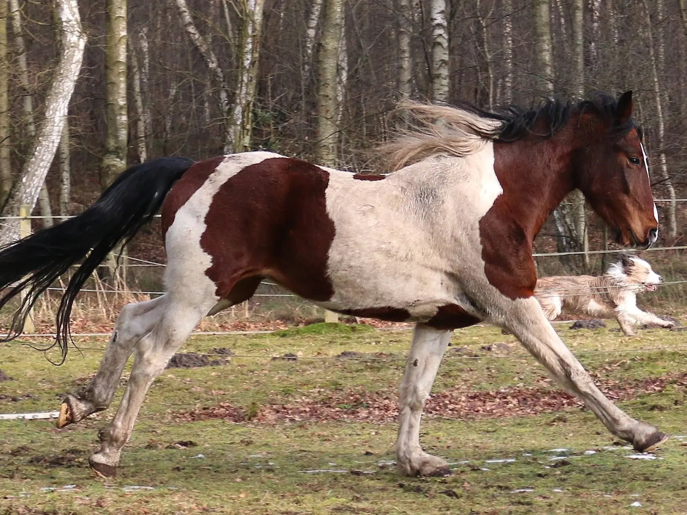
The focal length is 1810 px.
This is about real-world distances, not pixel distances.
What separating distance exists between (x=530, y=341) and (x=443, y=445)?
2.77 metres

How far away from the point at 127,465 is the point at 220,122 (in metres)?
26.0

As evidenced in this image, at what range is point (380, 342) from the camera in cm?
2381

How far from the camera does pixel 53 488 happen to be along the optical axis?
378 inches

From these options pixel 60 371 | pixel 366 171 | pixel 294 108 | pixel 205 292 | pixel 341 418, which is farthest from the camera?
pixel 294 108

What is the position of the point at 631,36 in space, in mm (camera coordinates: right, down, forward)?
(6268, -4812, 39312)

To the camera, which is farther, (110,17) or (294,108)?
(294,108)

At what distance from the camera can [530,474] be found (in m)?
10.9

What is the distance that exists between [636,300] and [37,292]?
16.7m

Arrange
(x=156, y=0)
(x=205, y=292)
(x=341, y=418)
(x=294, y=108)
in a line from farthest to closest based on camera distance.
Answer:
(x=156, y=0) → (x=294, y=108) → (x=341, y=418) → (x=205, y=292)

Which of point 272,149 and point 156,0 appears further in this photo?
point 156,0

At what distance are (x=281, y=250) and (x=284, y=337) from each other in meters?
13.9

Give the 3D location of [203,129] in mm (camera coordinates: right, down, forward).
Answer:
(-3605, -3281, 46469)

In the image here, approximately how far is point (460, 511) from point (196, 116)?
40.2 metres

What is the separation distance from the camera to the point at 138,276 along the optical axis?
109 ft

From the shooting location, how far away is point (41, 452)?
12.0m

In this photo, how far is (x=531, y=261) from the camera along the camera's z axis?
35.8ft

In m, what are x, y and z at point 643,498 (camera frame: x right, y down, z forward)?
(1.57, 1.26, 9.49)

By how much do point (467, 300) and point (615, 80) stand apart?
23.6m

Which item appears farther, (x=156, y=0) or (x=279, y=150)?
(x=156, y=0)

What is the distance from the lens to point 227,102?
4009cm

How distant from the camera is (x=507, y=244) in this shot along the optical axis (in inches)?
424

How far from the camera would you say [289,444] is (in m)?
13.5
